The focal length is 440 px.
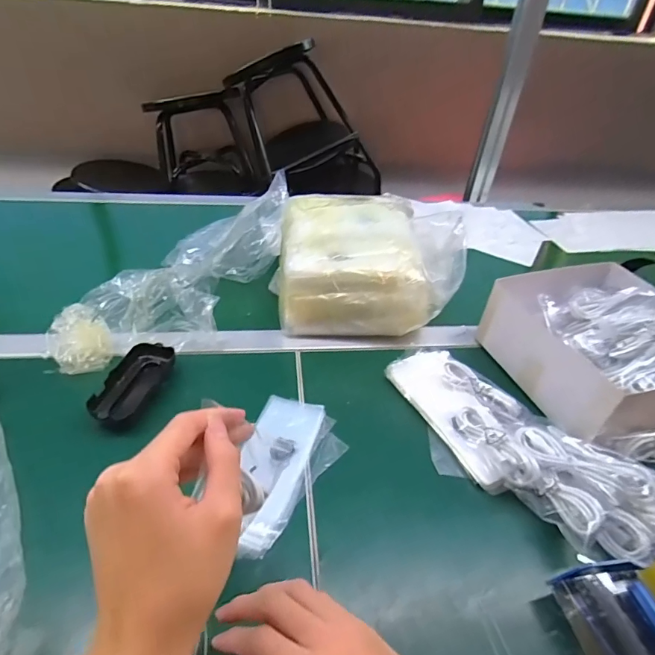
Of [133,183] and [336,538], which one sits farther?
[133,183]

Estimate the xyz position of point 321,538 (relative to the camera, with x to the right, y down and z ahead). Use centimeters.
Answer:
(-0.5, 18.5, 38.1)

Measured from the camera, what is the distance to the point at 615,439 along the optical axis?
44.6 cm

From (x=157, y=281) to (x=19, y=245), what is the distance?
2058mm

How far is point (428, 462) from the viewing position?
44.6 cm

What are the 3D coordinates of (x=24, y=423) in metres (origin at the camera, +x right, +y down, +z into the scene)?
(-0.298, 0.095, 0.430)

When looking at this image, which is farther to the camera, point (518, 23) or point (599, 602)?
point (518, 23)

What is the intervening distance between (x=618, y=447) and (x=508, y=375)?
14.0cm

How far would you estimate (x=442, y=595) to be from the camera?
35.0 centimetres

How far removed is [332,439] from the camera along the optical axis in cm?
45.7

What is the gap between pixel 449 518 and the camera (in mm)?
404

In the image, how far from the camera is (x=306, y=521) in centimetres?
39.2

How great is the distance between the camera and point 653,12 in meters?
1.705

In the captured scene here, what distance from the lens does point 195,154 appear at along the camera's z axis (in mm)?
1487

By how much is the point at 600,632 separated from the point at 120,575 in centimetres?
32.1

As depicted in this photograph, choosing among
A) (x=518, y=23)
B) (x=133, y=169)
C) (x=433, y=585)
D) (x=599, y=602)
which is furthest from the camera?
(x=133, y=169)

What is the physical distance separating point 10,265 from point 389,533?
2.419 metres

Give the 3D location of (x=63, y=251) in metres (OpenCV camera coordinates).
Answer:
(-1.355, -0.392, 2.233)

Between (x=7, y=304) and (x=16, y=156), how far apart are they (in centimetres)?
73.0

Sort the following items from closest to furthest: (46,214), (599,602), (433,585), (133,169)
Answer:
1. (599,602)
2. (433,585)
3. (133,169)
4. (46,214)

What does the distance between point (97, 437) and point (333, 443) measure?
241 millimetres

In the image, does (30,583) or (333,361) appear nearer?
(30,583)

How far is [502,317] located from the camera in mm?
551
